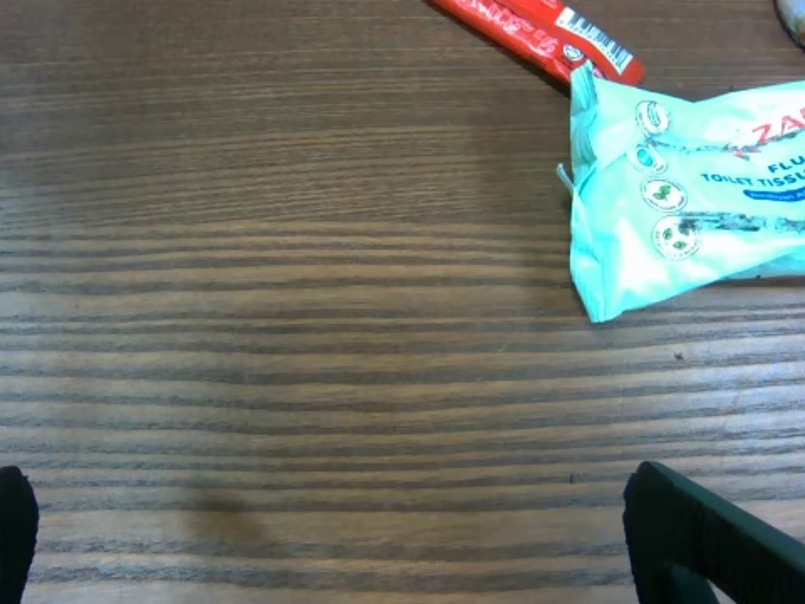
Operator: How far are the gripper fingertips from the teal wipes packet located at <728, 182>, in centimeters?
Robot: The gap is 16.5 centimeters.
